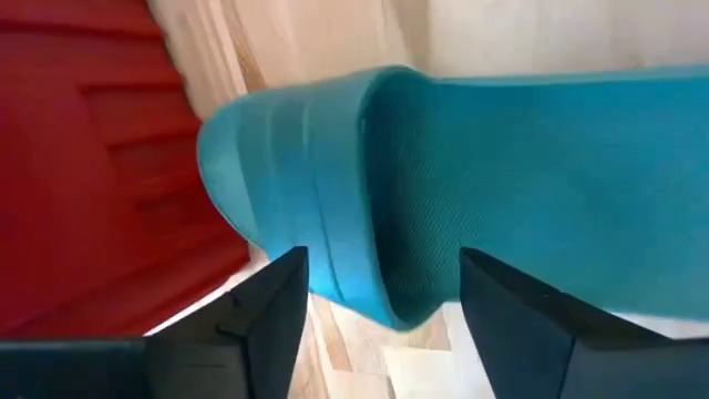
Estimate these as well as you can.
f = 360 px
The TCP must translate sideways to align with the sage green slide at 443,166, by 0.027 m to the right.
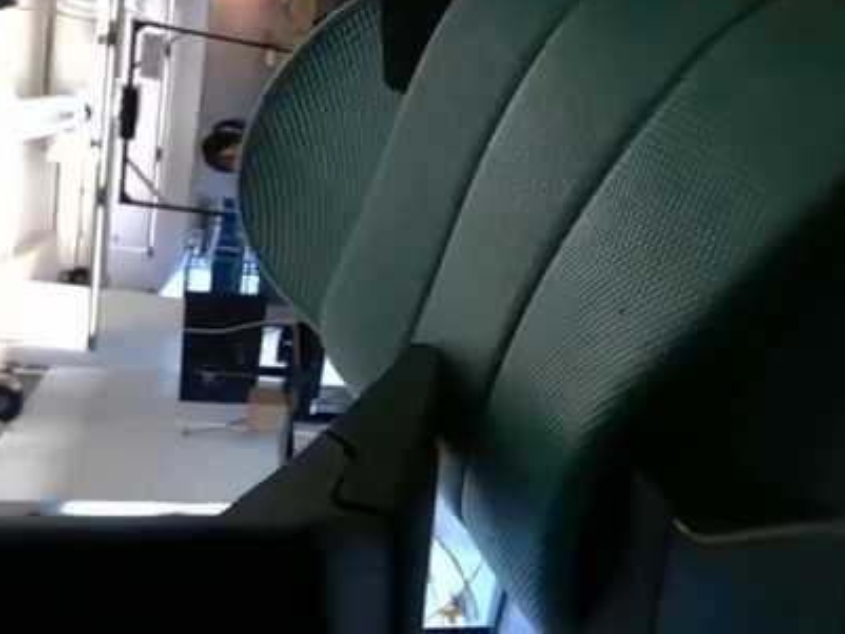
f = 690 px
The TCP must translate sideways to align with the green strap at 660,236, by 0.016 m to the right.
